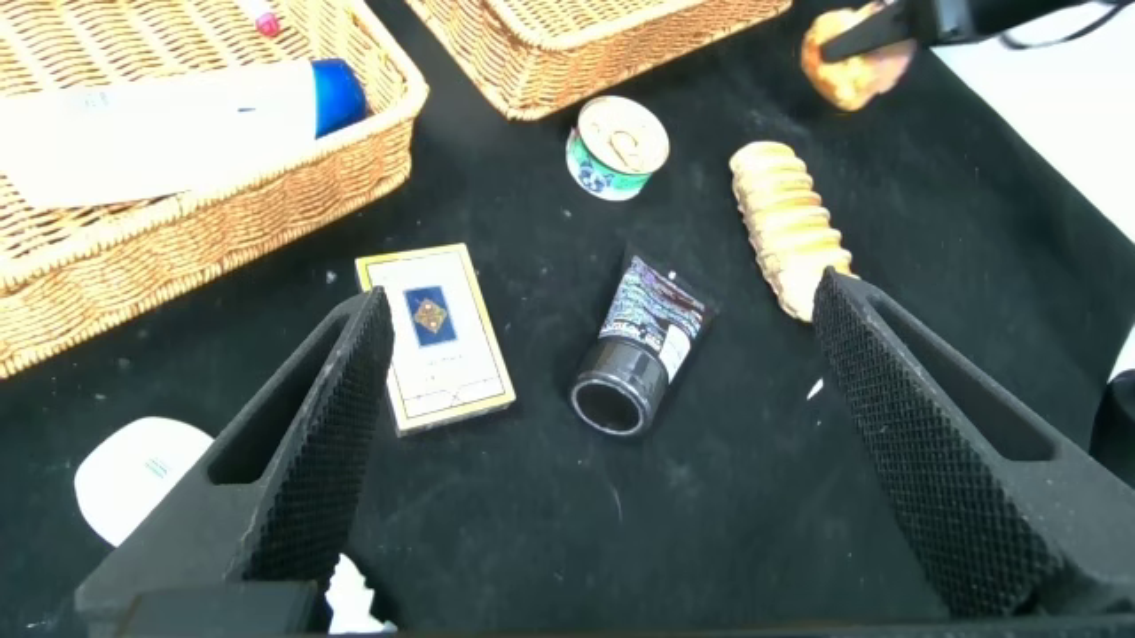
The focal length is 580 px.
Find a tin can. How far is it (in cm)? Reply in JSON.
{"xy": [616, 140], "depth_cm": 37.3}
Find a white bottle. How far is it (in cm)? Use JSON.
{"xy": [151, 139], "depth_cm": 27.1}
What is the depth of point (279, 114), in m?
0.305
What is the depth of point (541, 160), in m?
0.392
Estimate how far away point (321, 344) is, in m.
0.099
